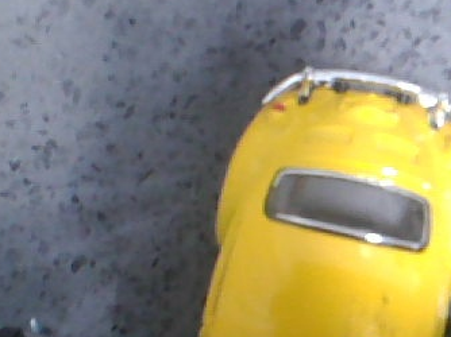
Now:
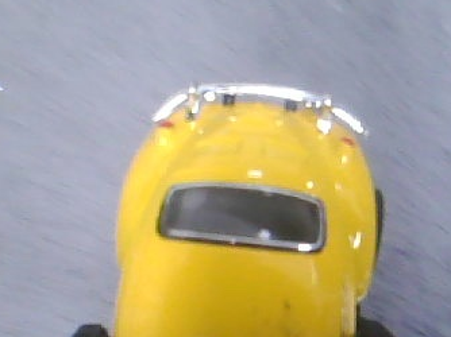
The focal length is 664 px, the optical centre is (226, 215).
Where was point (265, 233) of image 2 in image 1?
moved
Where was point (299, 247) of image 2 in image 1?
moved
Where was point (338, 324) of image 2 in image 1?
moved
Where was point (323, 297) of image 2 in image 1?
moved
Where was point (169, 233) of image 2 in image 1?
moved
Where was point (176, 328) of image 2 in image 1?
moved
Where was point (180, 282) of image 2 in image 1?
moved
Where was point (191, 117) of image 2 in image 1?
moved
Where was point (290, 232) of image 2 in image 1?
moved
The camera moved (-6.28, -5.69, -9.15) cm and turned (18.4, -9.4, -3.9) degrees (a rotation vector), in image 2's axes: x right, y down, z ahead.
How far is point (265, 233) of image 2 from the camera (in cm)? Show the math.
Match in image 1: it moved, so can't triangulate
Depth by eye: about 9.9 cm
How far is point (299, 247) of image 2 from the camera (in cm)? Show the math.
Match in image 1: it moved, so can't triangulate
Depth by eye: about 9.8 cm
